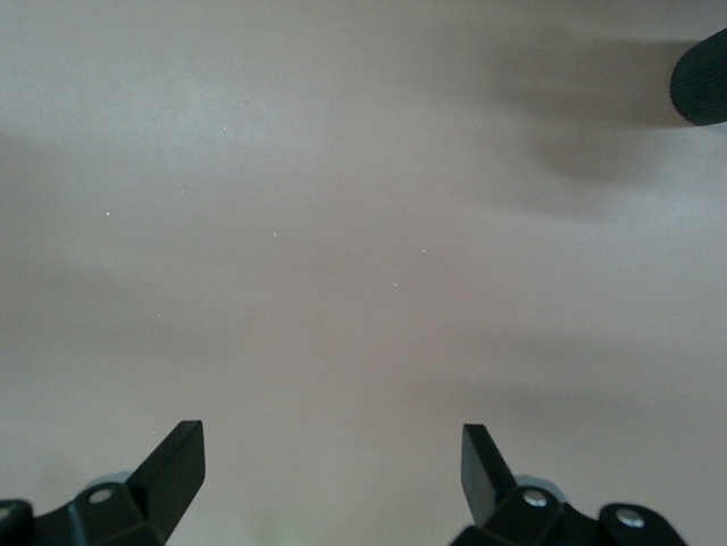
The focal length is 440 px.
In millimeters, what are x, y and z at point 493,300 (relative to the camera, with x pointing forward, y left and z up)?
(570, -165, -34)

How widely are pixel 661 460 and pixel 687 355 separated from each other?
150 millimetres

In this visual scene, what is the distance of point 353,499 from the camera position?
624 millimetres

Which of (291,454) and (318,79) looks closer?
(318,79)

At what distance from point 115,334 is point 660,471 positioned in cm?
77.1

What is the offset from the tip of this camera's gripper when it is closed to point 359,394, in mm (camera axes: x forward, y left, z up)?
(435, -2, -103)

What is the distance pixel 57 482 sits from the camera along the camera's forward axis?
0.64 metres

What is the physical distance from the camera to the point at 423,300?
0.57m

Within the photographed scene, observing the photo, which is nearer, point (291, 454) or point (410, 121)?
point (410, 121)

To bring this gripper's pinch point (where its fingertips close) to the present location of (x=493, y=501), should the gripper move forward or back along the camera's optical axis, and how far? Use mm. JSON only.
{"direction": "back", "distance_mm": 49}

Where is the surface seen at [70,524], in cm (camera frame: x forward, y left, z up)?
(9.9, 6.7, -5.7)

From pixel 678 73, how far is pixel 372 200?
1.246 feet

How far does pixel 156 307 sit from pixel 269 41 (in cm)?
37.3

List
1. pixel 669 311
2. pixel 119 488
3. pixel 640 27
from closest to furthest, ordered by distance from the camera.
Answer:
pixel 119 488 → pixel 640 27 → pixel 669 311

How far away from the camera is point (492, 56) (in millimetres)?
523

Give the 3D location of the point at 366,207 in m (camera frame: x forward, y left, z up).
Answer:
(0.559, 0.000, 0.085)

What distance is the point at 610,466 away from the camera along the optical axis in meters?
0.60

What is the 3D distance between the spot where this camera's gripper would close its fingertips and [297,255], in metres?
0.42

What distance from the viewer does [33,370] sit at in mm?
614

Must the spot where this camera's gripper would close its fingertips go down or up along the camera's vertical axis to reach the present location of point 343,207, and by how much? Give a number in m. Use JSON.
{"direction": "up", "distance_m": 0.145}

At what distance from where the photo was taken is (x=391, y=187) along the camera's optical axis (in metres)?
0.55

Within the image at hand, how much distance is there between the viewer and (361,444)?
61.0 centimetres

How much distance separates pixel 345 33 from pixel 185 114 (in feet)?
0.73

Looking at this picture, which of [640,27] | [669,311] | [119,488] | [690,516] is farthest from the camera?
[690,516]

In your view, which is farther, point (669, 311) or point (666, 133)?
point (669, 311)

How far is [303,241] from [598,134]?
387mm

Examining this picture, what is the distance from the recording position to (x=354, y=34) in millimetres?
526
